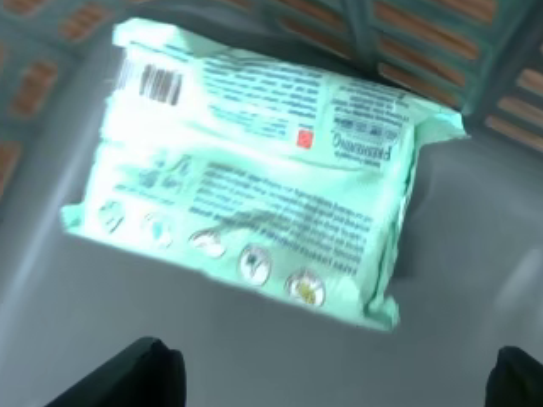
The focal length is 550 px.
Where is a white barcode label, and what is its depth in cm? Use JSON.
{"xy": [150, 80], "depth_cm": 19.3}
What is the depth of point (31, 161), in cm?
20.3
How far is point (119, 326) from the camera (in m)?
0.21
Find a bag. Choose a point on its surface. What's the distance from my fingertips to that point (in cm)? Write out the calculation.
Where the fingertips would meet: at (326, 371), depth ≈ 9.5 cm
Bag: at (255, 165), depth ≈ 18.2 cm
Forward = object depth − fingertip depth = 18.2 − 9.5 = 8.7 cm
Right of the fingertips ≈ -2.4 cm
Down from the fingertips ≈ -3.7 cm
Total distance = √(forward² + right² + down²) = √(8.7² + (-2.4)² + (-3.7)²) = 9.8 cm
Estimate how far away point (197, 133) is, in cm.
18.8
